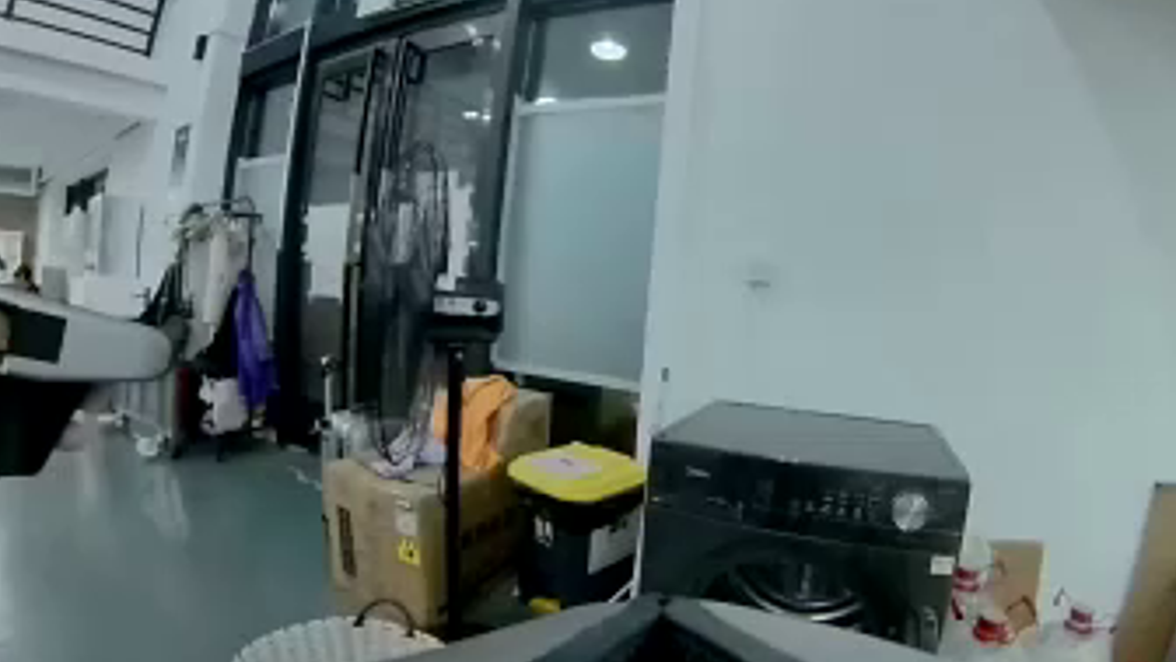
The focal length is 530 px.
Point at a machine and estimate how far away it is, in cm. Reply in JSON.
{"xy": [803, 499], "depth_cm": 89.5}
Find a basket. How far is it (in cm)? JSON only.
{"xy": [341, 656], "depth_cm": 91.0}
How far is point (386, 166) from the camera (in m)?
2.573
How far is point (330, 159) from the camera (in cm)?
281.5
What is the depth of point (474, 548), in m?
1.702
